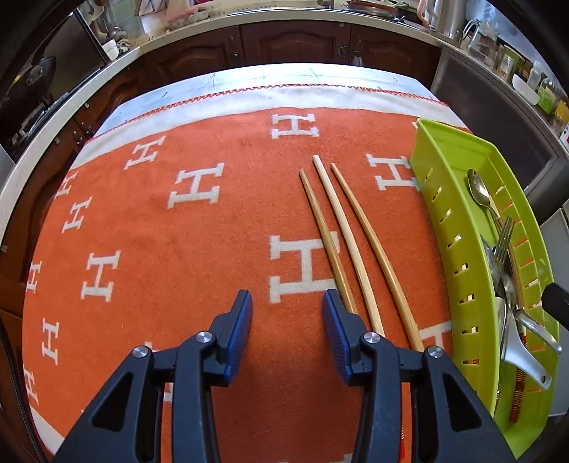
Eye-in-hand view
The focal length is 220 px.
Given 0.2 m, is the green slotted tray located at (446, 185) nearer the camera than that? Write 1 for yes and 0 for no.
1
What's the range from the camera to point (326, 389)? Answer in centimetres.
10.3 cm, roughly.
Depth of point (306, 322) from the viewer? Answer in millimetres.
Roughly 121 mm.
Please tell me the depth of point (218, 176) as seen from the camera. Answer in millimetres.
The depth is 174 mm.
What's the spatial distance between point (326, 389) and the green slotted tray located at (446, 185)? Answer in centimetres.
Straight line: 15.3 cm.
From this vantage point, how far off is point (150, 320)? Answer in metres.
That's 0.123 m.
